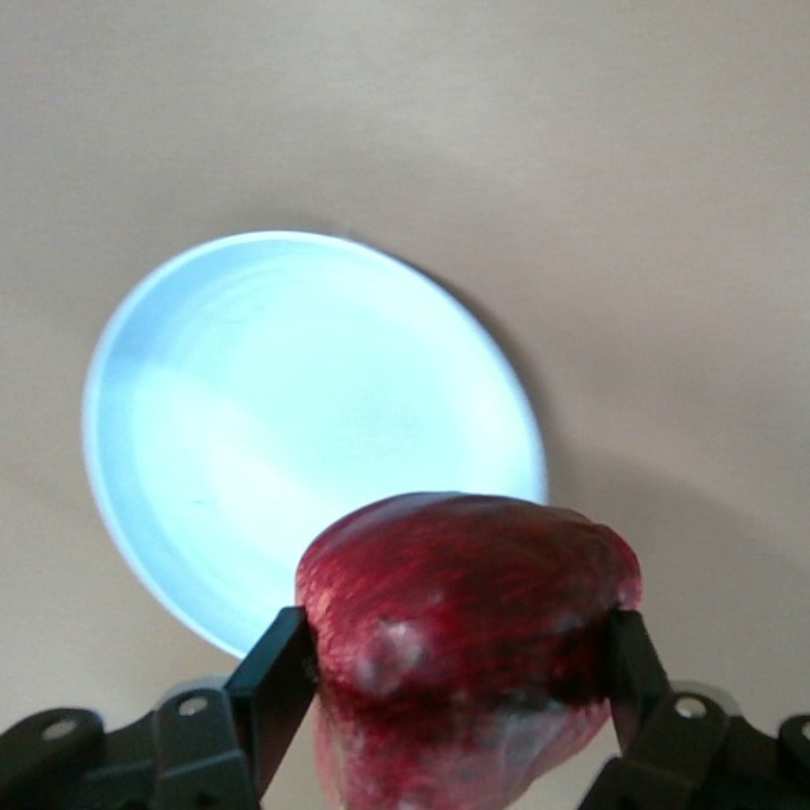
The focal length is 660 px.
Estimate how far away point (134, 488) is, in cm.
29.5
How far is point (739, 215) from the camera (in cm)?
24.1
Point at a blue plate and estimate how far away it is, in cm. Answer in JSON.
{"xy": [284, 380], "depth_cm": 28.1}
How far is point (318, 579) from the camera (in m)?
0.14
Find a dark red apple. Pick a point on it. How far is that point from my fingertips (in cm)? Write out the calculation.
Where the fingertips would meet: pixel (460, 659), depth ~ 16.4 cm
Dark red apple: pixel (456, 606), depth ~ 12.3 cm
Ahead = object depth - fingertip depth = 12.3 - 16.4 = -4.1 cm
Right of the fingertips ~ 0.2 cm
Down from the fingertips ~ -2.6 cm
Distance = sqrt(ahead**2 + right**2 + down**2) = sqrt((-4.1)**2 + 0.2**2 + (-2.6)**2) = 4.9 cm
